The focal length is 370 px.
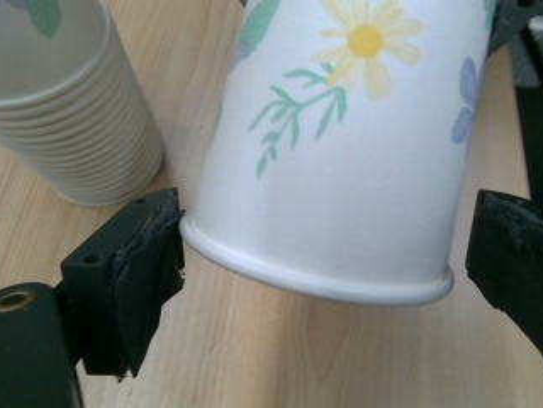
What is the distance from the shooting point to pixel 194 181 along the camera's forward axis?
0.232 meters

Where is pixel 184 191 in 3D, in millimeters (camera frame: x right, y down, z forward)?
(-53, -8, 229)

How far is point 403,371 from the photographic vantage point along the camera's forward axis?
0.191m

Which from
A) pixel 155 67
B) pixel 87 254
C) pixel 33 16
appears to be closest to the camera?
pixel 87 254

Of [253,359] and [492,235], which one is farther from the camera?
[253,359]

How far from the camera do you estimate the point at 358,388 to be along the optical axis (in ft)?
0.616

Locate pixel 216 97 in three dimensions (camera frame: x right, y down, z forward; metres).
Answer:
(-0.038, -0.073, 0.257)

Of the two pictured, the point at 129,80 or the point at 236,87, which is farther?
the point at 129,80

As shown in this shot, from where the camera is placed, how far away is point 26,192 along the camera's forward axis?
0.225m

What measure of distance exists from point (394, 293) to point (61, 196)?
20.3cm

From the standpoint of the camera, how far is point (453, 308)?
0.204 metres

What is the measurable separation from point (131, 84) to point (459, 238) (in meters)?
0.204

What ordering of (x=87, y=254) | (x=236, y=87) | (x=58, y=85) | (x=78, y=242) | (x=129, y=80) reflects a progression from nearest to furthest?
(x=87, y=254), (x=236, y=87), (x=58, y=85), (x=129, y=80), (x=78, y=242)

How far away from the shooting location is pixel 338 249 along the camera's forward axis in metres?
0.084

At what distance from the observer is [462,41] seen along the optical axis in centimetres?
8.3

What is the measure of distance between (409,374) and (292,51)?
17.8cm

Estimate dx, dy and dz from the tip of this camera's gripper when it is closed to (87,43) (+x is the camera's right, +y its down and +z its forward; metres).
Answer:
(-0.084, -0.068, 0.028)

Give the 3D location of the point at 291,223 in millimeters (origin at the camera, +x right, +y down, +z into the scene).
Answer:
(5, 4, 85)

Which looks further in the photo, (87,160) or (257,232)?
(87,160)

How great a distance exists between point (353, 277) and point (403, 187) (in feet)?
0.077

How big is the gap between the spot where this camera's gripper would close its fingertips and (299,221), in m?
0.030

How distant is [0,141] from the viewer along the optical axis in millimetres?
164

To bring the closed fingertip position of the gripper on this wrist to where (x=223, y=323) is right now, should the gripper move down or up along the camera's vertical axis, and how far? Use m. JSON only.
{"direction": "down", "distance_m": 0.057}

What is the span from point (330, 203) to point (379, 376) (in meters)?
0.147

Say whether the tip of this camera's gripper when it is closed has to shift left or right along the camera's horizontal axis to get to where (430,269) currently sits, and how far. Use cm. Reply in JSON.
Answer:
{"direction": "right", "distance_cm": 2.4}

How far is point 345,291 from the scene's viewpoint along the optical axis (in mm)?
83

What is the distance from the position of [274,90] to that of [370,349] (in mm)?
160
